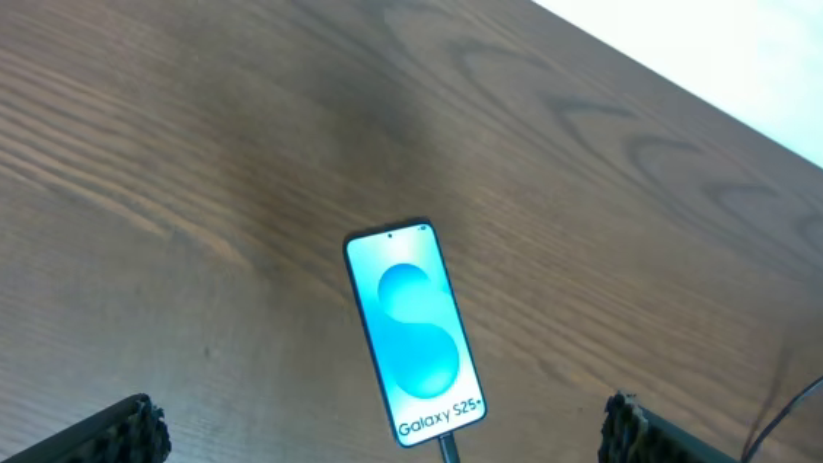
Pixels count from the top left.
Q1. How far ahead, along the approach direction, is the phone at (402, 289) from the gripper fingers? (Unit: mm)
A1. 243

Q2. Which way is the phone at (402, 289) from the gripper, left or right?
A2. right

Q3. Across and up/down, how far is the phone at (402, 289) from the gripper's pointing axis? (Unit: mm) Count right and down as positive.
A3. (11, 104)

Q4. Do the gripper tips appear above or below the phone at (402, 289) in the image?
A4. below

